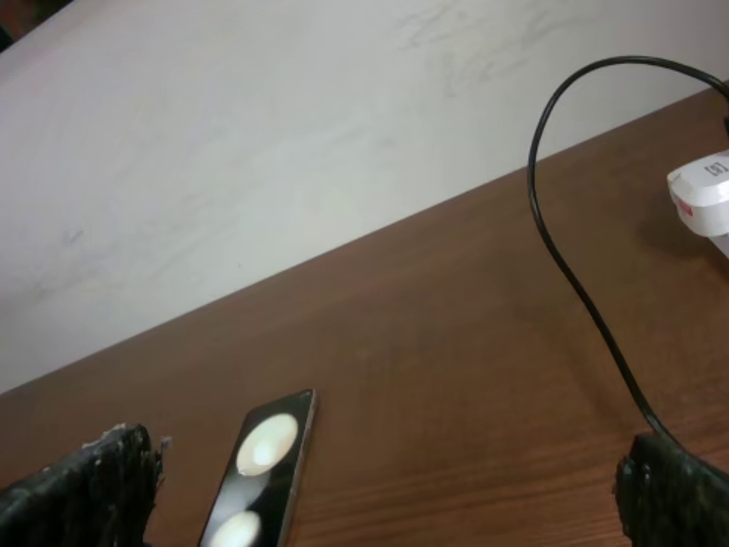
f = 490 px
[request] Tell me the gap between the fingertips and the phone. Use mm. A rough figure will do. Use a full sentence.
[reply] The phone sits 284 millimetres from the gripper's fingertips.
